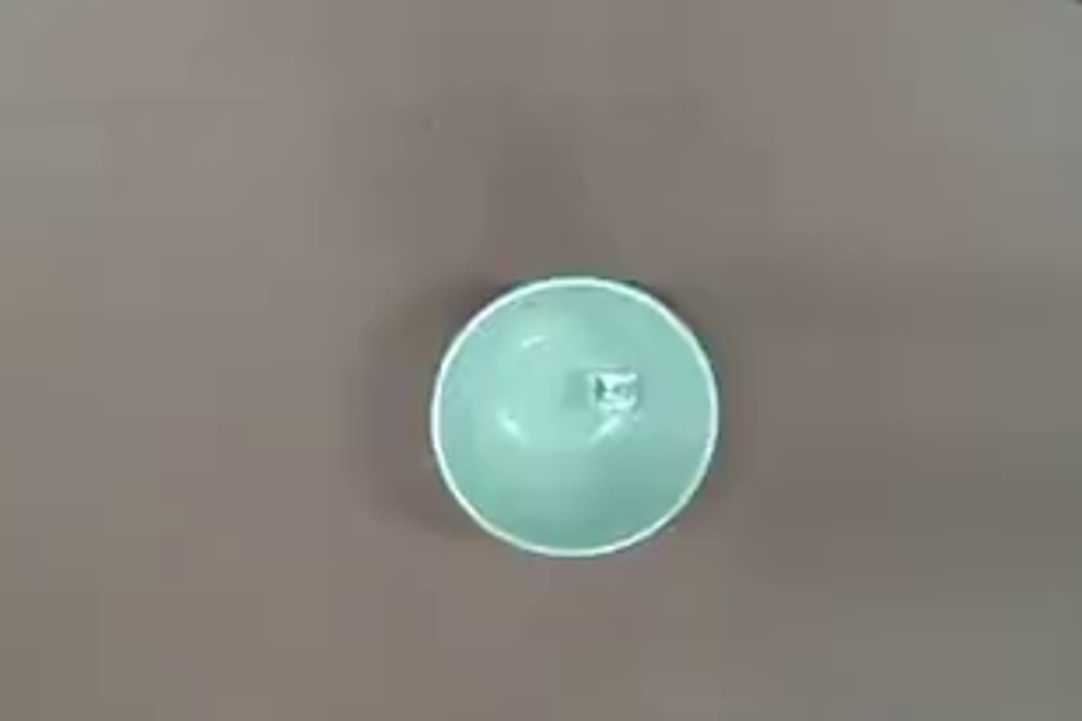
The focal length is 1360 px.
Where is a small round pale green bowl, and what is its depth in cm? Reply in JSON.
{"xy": [576, 397], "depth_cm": 61.4}
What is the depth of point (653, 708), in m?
0.650
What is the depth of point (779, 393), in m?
0.624
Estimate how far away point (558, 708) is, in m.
0.651
